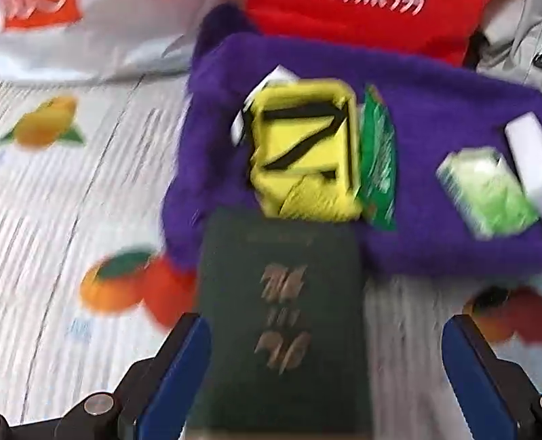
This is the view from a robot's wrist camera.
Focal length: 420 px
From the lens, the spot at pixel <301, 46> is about 35.1 centimeters away.
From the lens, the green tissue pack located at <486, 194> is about 27.8 centimeters away.
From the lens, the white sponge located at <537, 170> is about 27.7 centimeters away.
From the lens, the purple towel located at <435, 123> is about 35.7 centimeters away.
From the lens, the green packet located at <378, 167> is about 29.1 centimeters away.
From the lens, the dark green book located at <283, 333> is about 17.4 centimeters away.
